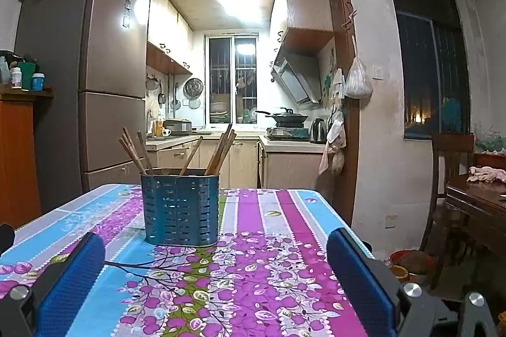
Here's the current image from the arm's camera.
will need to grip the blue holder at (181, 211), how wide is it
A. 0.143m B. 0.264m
A
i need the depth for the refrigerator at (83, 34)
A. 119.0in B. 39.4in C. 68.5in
B
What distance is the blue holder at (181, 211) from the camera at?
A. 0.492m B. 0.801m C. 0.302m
A
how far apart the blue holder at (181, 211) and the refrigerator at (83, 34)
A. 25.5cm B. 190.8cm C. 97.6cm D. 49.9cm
C
